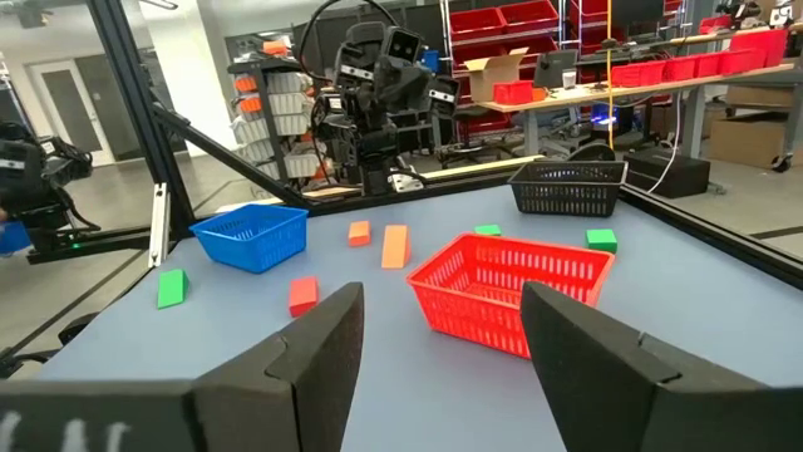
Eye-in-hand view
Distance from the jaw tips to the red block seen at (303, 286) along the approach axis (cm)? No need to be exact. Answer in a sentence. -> Ignoring sideways offset, the red block seen at (303, 286) is ahead of the fingertips along the tool axis by 31 cm.
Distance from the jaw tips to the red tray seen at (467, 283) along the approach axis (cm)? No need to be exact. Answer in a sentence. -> Ignoring sideways offset, the red tray seen at (467, 283) is ahead of the fingertips along the tool axis by 29 cm.
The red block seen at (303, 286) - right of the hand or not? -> No
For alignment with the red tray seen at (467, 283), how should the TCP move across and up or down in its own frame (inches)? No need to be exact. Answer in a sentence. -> The gripper should go 2 in to the right and 6 in down.
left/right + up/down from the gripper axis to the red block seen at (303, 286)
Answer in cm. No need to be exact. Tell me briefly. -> Go 12 cm to the left and 17 cm down.
